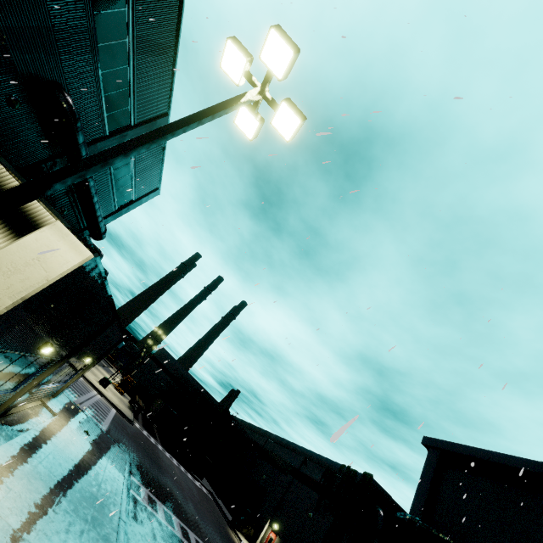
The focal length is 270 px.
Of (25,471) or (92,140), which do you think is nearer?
(25,471)

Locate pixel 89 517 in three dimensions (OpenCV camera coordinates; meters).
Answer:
(-6.23, 8.40, 9.29)

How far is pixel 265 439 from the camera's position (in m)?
42.8

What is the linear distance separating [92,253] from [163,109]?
14.9 metres

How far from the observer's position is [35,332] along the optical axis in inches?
270

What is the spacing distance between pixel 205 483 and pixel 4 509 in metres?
43.4

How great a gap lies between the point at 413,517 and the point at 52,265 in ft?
86.5

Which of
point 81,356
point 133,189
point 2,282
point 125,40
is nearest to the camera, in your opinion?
point 2,282

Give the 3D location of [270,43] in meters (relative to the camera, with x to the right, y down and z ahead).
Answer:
(-0.03, -4.63, 5.52)

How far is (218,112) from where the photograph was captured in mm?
5504

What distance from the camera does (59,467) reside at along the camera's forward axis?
1038 cm

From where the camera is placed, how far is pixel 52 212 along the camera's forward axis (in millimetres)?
5270

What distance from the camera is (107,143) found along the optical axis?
589 inches

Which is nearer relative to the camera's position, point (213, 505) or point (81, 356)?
point (81, 356)

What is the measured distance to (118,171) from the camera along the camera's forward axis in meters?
18.2

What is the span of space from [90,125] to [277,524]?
38.5 metres

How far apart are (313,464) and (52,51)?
130ft

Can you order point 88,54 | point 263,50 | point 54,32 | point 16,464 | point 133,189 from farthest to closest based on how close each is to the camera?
point 133,189 → point 88,54 → point 54,32 → point 16,464 → point 263,50

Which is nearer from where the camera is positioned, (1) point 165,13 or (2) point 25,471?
(2) point 25,471

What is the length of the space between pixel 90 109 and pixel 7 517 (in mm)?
15063

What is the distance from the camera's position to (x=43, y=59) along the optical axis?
978 cm

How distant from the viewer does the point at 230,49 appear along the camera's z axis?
241 inches

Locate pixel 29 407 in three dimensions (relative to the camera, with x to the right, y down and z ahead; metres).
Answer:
(-11.51, 6.47, 12.90)
